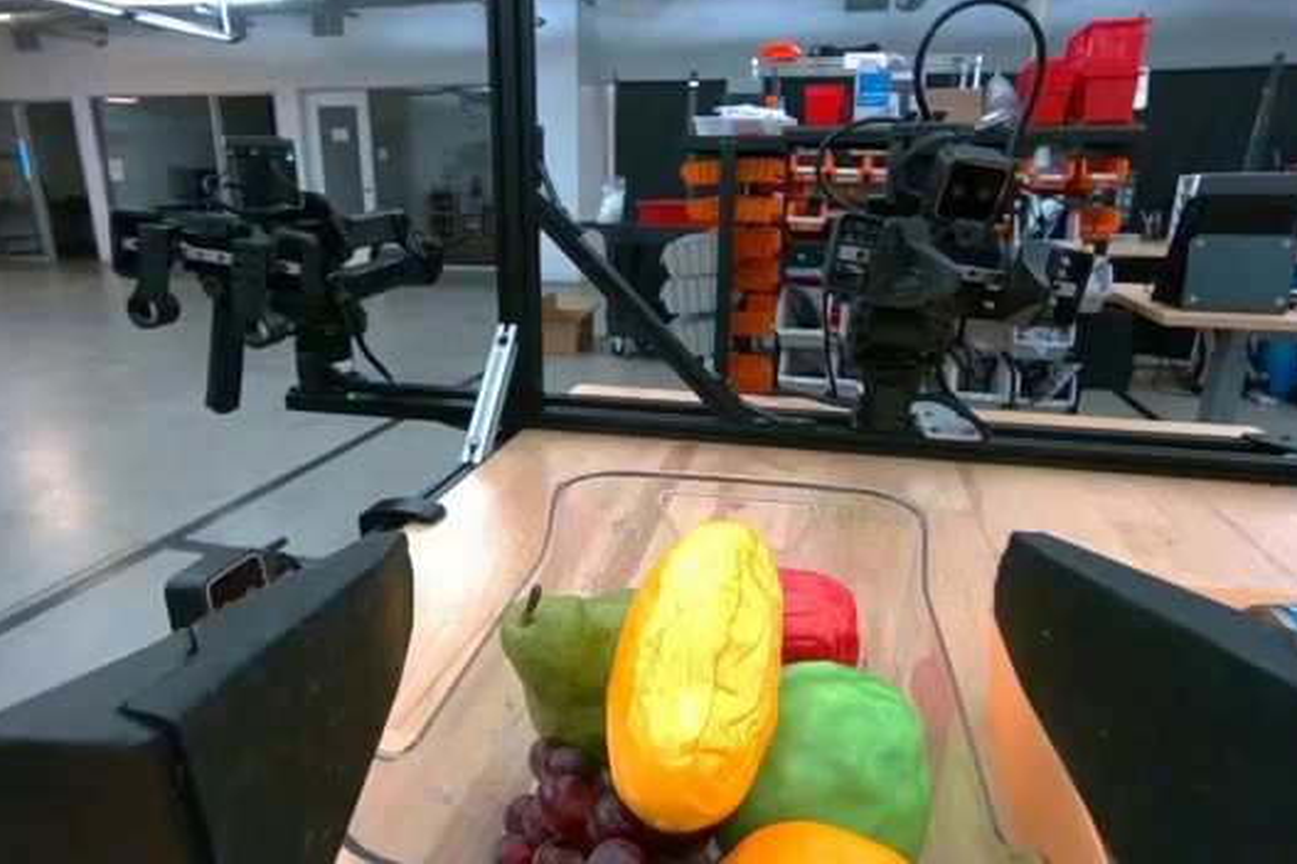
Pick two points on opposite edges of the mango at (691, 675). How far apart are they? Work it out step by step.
Physical size ≈ 5.1 cm
Edges: (612, 673), (781, 679)
Size in pixels = √((781 − 612)² + (679 − 673)²) = 169 px
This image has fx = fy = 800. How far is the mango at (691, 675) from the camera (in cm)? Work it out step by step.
Distance = focal length × physical size / size in pixels = 800 × 5.1 / 169 = 24.1 cm
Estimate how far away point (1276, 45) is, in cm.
431.5
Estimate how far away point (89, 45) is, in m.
5.16
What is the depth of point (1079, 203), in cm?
205.4
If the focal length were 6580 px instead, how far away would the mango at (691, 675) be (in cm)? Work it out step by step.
Distance = focal length × physical size / size in pixels = 6580 × 5.1 / 169 = 198.6 cm
